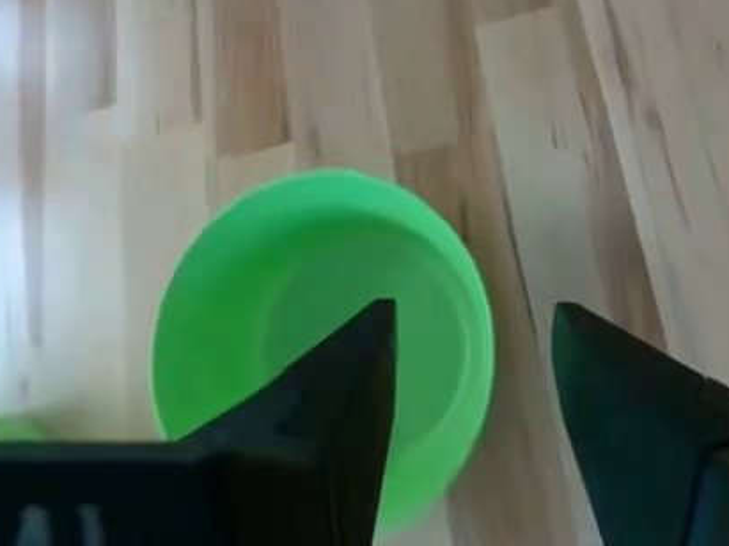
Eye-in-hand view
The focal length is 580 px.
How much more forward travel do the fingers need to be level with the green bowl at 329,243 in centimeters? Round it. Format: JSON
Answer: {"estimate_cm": 13}
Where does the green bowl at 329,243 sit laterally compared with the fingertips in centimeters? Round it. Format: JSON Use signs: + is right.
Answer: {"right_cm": -5}
